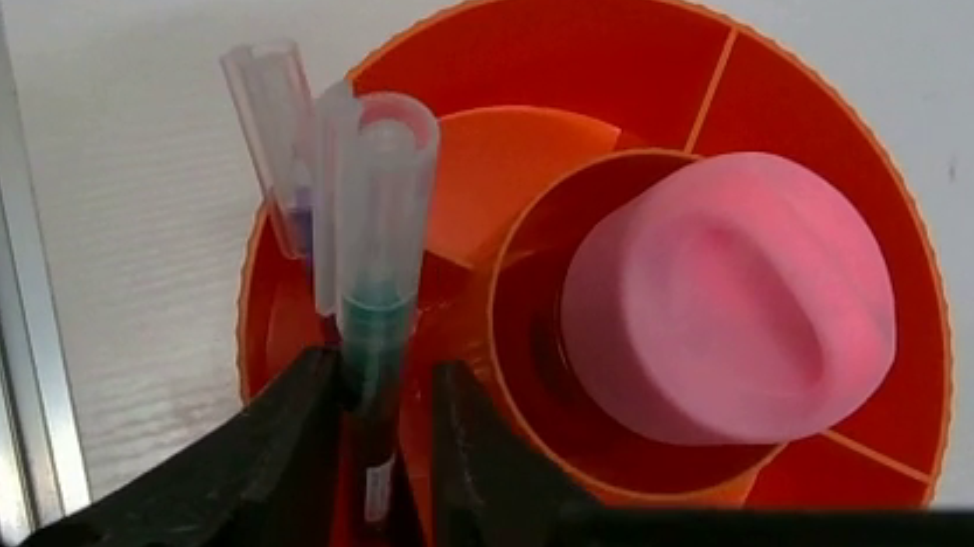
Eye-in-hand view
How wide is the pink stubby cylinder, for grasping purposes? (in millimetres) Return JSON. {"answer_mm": 47}
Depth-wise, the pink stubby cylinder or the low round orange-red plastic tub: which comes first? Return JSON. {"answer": "pink stubby cylinder"}
